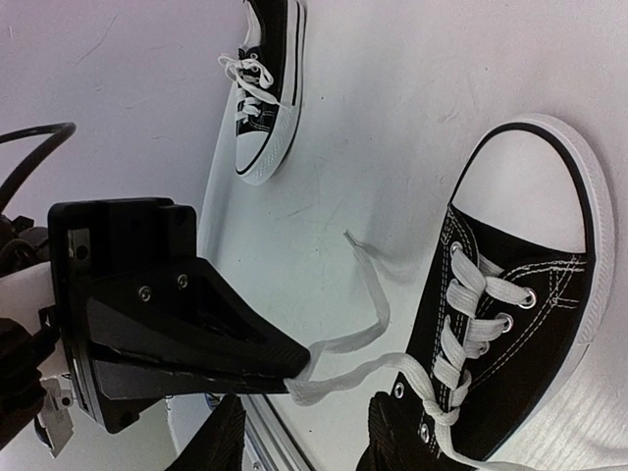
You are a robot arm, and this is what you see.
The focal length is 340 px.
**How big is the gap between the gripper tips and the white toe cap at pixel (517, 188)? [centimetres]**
11.2 centimetres.

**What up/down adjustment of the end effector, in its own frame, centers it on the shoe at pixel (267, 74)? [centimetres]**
9.5 centimetres up.

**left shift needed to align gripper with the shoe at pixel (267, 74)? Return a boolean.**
True

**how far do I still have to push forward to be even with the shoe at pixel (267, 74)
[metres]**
0.331 metres.

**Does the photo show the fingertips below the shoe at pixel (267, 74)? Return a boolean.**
True.

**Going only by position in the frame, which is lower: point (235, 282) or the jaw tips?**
The jaw tips.

